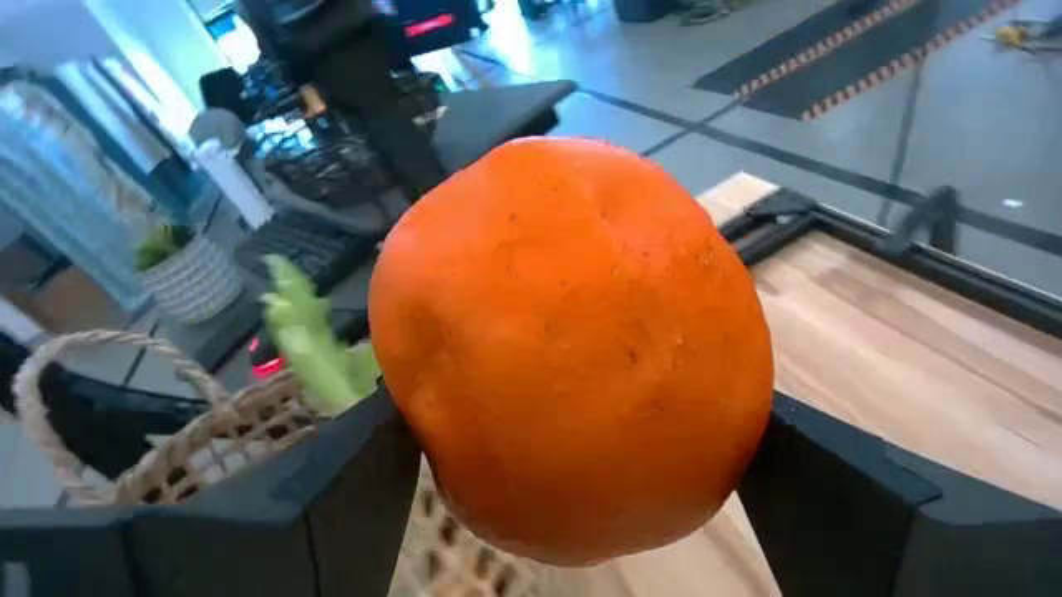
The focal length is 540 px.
Input: Do you know how wide the orange is (inches)? Answer in JSON.
Output: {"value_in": 2.3}
Input: Tell me: the orange or the plant pot located at <193, 282>, which is nearer the camera? Answer in JSON.
Output: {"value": "orange"}
